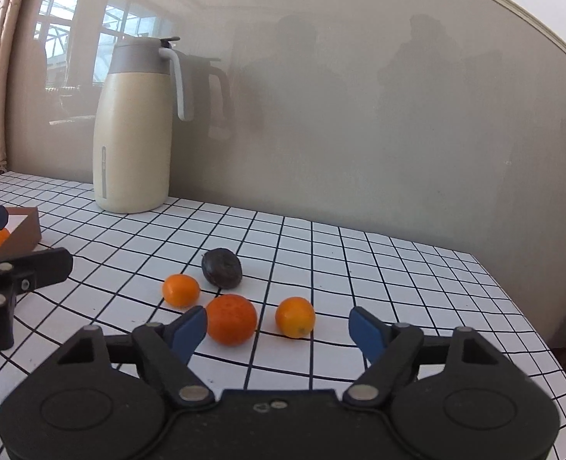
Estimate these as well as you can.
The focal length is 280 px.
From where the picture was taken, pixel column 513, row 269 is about 51.1 cm away.
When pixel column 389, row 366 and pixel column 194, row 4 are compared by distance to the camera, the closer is pixel column 389, row 366.
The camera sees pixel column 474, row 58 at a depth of 37.3 cm.
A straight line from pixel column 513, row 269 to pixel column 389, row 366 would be 67.8 cm long.
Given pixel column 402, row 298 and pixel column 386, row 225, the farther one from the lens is pixel column 386, row 225.
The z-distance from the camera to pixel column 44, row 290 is 21.2 cm.
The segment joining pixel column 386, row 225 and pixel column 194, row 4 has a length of 54.6 cm.
